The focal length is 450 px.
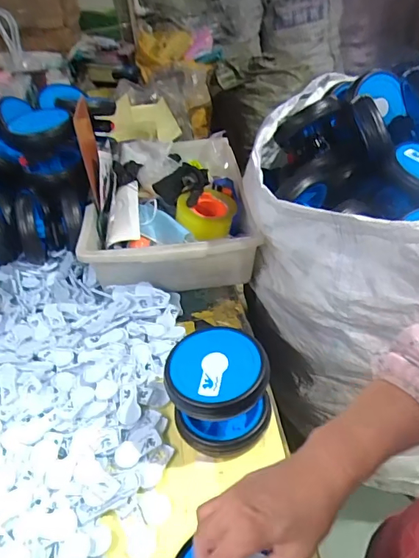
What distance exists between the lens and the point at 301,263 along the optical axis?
0.689m

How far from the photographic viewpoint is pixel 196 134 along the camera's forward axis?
8.181 feet

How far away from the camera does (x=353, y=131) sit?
89.2 cm

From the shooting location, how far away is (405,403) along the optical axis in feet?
1.201

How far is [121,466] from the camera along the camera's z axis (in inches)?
23.32

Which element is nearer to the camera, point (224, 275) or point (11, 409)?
point (11, 409)

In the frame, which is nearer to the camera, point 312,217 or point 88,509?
point 88,509

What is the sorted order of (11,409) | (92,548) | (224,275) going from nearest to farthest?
(92,548)
(11,409)
(224,275)

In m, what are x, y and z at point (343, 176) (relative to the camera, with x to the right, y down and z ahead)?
(0.233, -0.178, 0.775)

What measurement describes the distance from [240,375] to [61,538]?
0.920 feet

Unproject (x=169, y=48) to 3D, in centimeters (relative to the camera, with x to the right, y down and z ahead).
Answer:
(-20.3, -116.6, 225.7)

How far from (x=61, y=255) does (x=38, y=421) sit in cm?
38.4

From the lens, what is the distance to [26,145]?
0.892 meters

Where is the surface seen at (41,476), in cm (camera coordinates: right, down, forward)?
(-21.8, 25.7, 57.8)

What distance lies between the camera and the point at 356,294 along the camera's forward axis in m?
0.647

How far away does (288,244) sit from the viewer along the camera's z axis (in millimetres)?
693

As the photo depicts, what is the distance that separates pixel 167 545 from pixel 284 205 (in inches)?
17.75

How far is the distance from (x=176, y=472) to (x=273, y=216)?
1.263 ft

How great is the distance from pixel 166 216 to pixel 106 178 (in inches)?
7.61

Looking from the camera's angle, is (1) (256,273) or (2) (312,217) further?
(1) (256,273)

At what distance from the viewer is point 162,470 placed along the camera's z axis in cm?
58.8

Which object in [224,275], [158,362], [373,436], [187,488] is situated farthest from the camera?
[224,275]

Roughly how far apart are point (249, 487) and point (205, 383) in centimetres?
19.2
